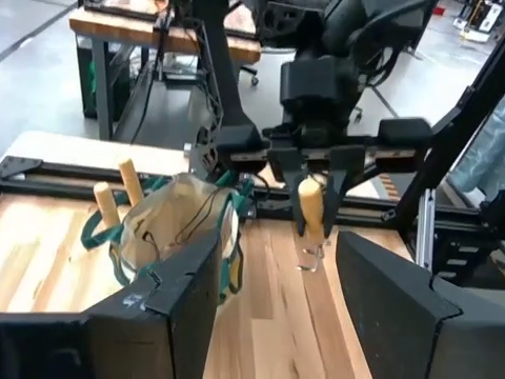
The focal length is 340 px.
- the wooden-handled hand rake at pixel (310, 212) sideways distance from gripper: right: 38 mm
- the wooden-handled hand rake at pixel (310, 212) ahead of fingertips along the approach axis: 155 mm
